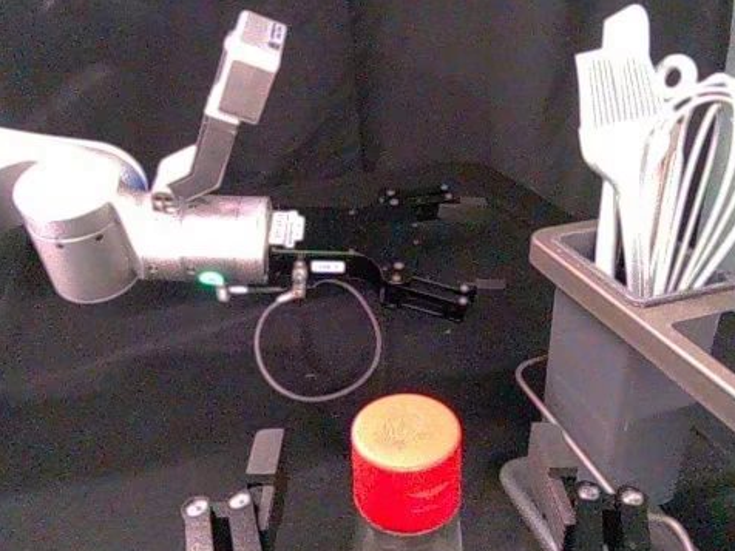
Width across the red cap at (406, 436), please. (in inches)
1.1
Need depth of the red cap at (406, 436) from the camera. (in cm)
15.7
